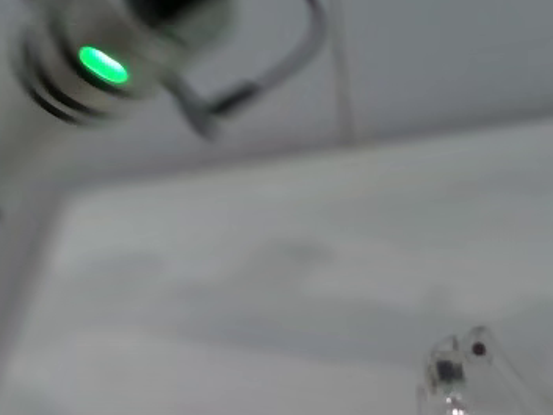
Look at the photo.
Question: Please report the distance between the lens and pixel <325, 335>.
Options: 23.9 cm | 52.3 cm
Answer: 52.3 cm

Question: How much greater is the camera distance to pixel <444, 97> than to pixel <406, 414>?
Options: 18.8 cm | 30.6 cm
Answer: 30.6 cm

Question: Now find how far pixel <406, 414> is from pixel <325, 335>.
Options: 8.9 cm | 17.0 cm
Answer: 8.9 cm

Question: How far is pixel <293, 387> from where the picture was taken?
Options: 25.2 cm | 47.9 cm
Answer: 47.9 cm

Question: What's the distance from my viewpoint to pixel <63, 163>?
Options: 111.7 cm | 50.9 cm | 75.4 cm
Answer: 75.4 cm

